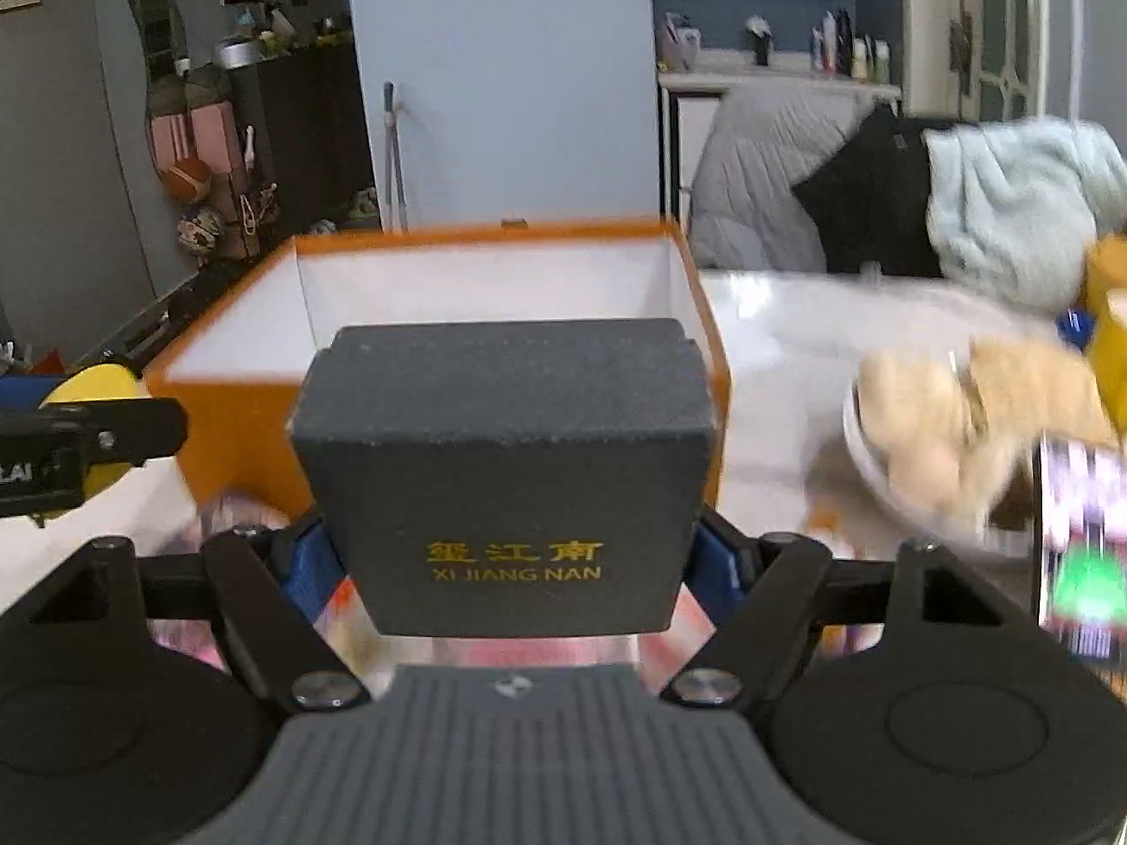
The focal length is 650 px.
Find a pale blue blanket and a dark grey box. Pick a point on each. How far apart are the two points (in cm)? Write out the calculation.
Pale blue blanket: at (1026, 195), depth ~ 51.9 cm
Dark grey box: at (507, 480), depth ~ 9.4 cm
Gap in the image plane ~ 57.0 cm
Depth gap = 51.9 - 9.4 = 42.5 cm
Distance = sqrt(gap in the image plane**2 + depth gap**2) = sqrt(57.0**2 + 42.5**2) = 71.1 cm
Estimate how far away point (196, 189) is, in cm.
244.8
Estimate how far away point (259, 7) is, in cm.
297.0
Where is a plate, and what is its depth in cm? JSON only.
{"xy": [992, 543], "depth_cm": 24.0}
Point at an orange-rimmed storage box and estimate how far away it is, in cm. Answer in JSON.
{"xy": [641, 285], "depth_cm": 46.4}
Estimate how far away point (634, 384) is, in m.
0.10
